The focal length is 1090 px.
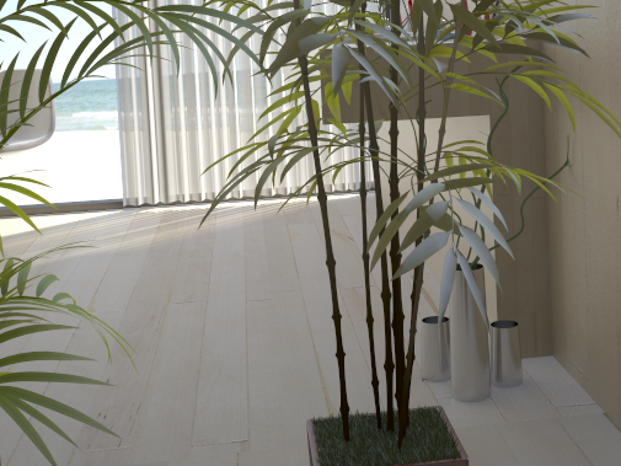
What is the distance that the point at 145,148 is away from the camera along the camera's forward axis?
502 centimetres

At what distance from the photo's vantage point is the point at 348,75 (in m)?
1.47

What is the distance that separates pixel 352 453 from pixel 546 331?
1250mm

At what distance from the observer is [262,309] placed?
3285 mm

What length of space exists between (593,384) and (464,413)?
287 millimetres

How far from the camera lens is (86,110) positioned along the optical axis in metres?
15.2

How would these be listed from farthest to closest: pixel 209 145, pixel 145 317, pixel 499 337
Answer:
1. pixel 209 145
2. pixel 145 317
3. pixel 499 337

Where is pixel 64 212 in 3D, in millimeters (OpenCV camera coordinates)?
(-1105, -105, 5127)

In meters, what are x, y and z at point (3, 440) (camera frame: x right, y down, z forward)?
(-0.63, 0.42, 2.43)

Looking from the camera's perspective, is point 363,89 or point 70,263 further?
point 70,263

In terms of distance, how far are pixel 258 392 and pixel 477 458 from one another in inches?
24.9

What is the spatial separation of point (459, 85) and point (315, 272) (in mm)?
2466

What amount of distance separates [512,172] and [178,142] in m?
3.55

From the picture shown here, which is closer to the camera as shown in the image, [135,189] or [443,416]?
[443,416]

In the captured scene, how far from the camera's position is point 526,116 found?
256 cm

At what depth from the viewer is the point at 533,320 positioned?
8.71 feet

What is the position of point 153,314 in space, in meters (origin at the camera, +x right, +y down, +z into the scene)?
(-0.45, 0.23, 3.32)

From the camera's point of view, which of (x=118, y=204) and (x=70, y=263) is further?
(x=118, y=204)

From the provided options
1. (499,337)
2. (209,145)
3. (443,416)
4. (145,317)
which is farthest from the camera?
(209,145)

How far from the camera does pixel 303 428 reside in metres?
2.35

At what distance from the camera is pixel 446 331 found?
2547 mm

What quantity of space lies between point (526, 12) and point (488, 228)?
29cm

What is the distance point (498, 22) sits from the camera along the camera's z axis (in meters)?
1.43
